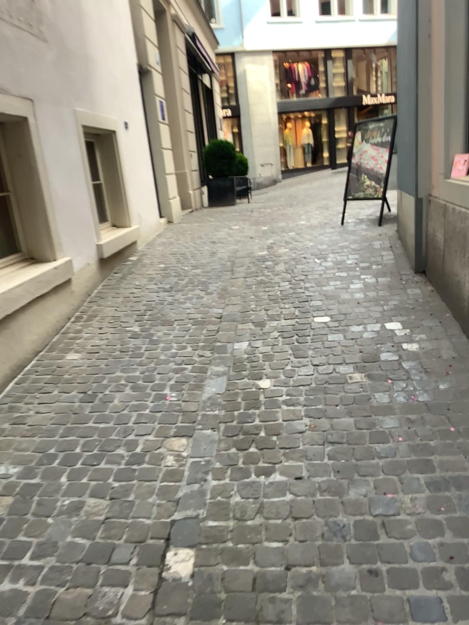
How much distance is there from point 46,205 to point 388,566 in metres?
3.32

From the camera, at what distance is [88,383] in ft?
9.76

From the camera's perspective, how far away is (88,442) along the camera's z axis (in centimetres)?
244

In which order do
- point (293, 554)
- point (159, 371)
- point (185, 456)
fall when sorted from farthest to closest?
point (159, 371) → point (185, 456) → point (293, 554)

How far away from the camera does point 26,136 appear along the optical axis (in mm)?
3760

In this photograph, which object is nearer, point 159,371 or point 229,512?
point 229,512

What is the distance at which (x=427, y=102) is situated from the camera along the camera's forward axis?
3598 mm

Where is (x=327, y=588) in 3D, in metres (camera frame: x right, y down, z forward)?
(0.29, 0.87, 1.59)

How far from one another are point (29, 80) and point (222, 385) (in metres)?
2.64

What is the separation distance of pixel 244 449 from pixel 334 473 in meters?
0.43

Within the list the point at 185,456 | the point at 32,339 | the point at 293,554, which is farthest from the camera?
the point at 32,339

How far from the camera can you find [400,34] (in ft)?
13.6

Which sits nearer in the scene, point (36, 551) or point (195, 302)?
point (36, 551)

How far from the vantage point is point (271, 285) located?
4297 mm

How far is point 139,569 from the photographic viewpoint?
1746mm

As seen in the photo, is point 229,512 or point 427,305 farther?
point 427,305

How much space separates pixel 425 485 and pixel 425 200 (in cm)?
256

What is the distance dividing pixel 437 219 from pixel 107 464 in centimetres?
271

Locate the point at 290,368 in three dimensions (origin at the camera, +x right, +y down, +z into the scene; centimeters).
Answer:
(33, 36, 293)

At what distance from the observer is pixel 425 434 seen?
220 centimetres

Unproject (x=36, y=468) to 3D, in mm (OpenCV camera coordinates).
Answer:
(-869, 721, 2277)

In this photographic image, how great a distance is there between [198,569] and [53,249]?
282 centimetres

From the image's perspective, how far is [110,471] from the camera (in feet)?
7.32
